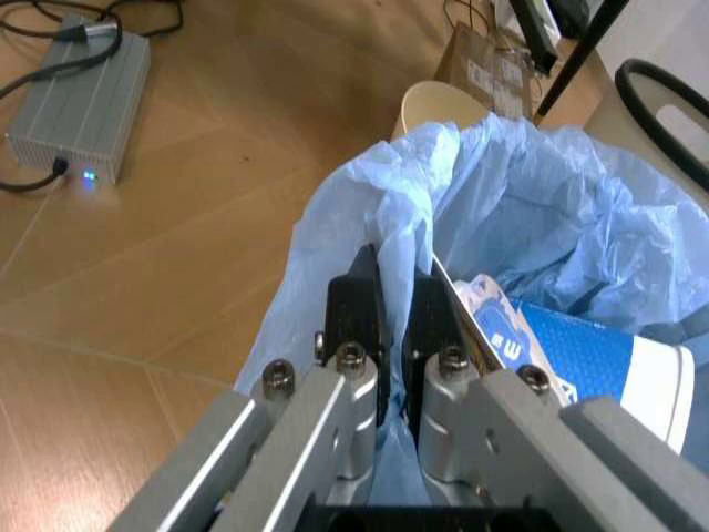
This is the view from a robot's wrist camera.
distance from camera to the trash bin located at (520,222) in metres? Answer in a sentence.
The trash bin located at (520,222) appears at a camera distance of 0.184 metres.
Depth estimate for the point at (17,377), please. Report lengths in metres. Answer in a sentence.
In camera coordinates, the point at (17,377) has a depth of 0.446 metres.
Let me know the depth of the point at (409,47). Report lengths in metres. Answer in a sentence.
Looking through the camera, the point at (409,47) is about 1.146 metres away.
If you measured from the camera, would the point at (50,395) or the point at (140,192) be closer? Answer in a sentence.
The nearer to the camera, of the point at (50,395) and the point at (140,192), is the point at (50,395).
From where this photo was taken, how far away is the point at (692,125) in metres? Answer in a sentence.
The camera's distance to the point at (692,125) comes out to 0.492 metres.
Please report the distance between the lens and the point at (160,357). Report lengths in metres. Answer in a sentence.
The point at (160,357) sits 0.512 metres from the camera.
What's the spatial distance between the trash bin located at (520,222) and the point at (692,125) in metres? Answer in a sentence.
The 3D distance between the trash bin located at (520,222) and the point at (692,125) comes to 0.508 metres.
